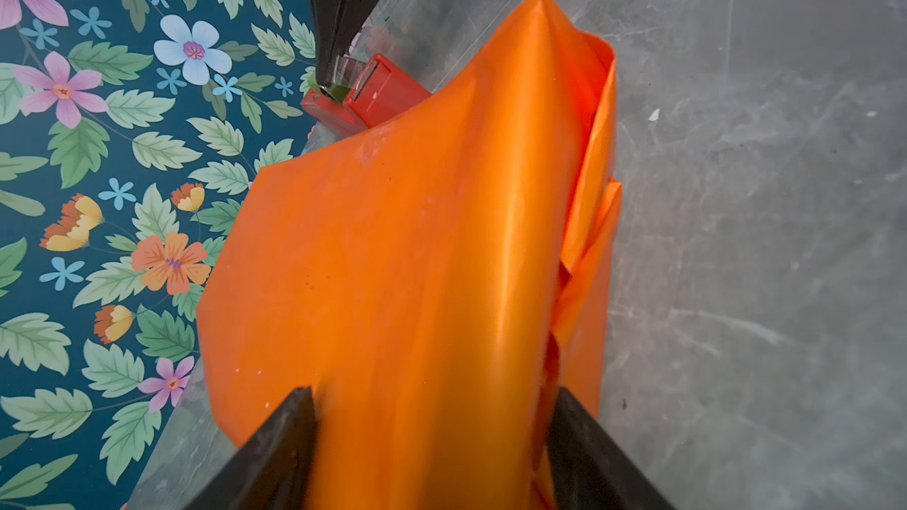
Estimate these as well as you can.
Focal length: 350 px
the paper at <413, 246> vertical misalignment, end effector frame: up 0.033 m
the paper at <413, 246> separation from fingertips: 0.042 m
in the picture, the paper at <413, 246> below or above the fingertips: above
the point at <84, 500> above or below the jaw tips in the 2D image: below
